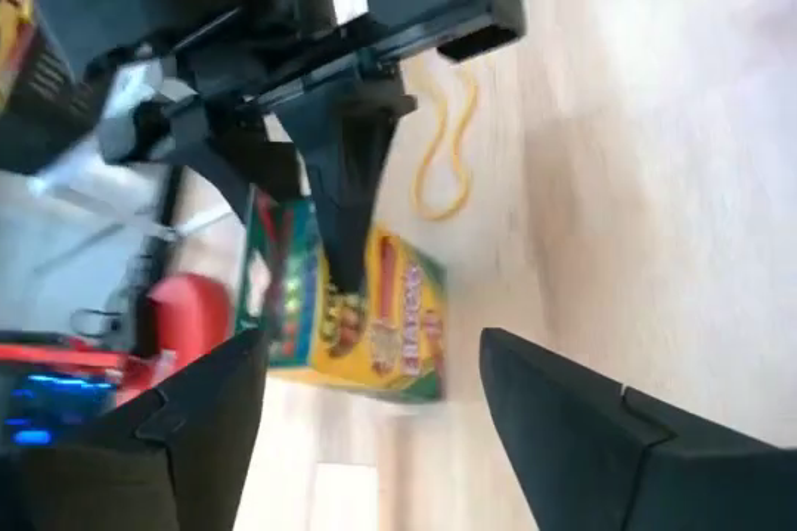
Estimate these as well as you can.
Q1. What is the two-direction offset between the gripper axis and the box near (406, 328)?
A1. right: 0.022 m; down: 0.042 m

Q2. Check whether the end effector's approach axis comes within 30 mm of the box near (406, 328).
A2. nope

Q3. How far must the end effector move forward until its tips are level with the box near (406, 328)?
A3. ~0.096 m

